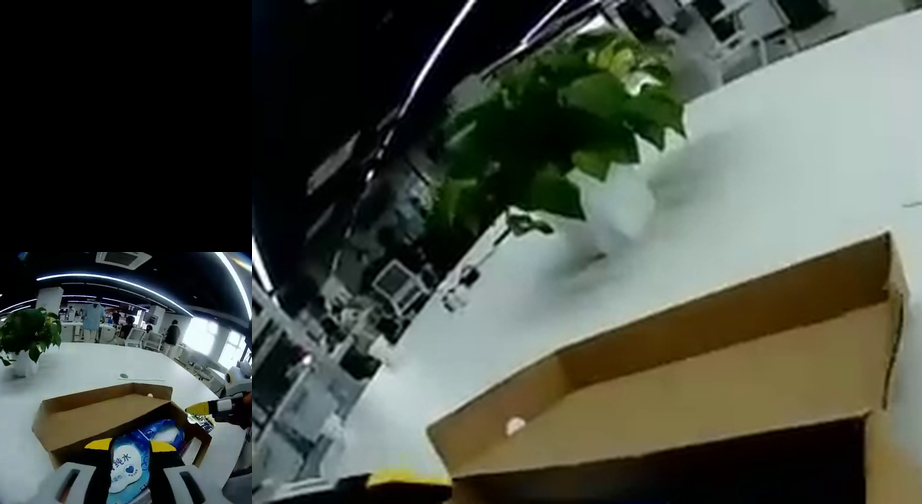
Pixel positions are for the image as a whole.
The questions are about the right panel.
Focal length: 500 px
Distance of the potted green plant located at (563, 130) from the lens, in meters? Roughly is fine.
It's roughly 0.58 meters from the lens.
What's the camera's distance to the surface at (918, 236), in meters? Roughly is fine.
Its depth is about 0.29 meters.
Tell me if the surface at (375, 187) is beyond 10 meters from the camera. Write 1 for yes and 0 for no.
0
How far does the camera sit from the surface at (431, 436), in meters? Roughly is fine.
0.33 meters from the camera.
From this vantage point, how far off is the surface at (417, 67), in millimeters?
That's 5540 millimeters.
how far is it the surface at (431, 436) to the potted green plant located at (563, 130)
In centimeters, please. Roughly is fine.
I'd say 38 centimeters.
